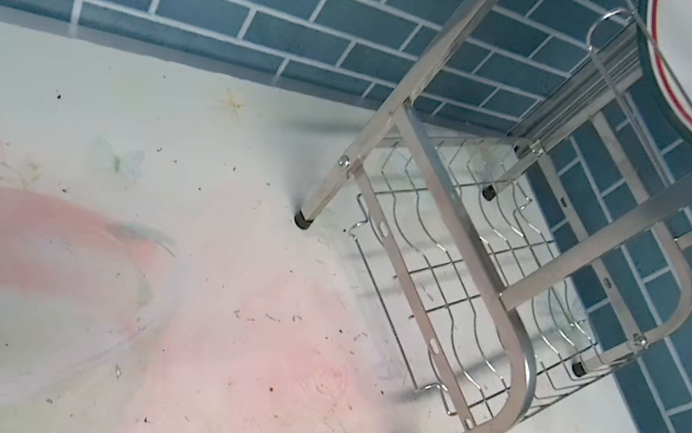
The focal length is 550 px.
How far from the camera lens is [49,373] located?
318 millimetres

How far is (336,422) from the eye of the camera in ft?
1.378

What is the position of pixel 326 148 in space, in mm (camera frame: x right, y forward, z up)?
(-23, 586, 60)

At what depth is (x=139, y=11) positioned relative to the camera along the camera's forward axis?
20.41 inches

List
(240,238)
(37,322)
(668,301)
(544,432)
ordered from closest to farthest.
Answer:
(37,322) < (240,238) < (544,432) < (668,301)

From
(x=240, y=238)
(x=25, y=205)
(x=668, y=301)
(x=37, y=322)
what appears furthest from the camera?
(x=668, y=301)

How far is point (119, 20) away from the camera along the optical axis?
0.516m

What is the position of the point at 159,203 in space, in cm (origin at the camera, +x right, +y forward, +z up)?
(-14.9, 43.2, 0.8)

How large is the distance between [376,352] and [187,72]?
293mm

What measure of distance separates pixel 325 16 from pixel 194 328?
0.339m

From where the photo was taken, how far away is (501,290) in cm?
36.4

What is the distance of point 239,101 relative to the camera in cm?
54.5

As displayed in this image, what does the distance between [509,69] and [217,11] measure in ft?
1.277

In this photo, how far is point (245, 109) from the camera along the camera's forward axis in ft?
1.790

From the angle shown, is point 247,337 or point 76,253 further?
point 247,337

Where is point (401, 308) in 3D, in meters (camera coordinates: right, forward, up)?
(0.051, 0.531, -0.085)

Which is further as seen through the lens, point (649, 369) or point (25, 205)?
point (649, 369)

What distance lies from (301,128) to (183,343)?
10.56 inches

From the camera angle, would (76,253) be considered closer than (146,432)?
No

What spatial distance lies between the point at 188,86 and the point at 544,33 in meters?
0.439

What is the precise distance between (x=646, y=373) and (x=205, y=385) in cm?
59.8

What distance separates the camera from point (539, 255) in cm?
72.3

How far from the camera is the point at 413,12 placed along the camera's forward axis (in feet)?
2.064
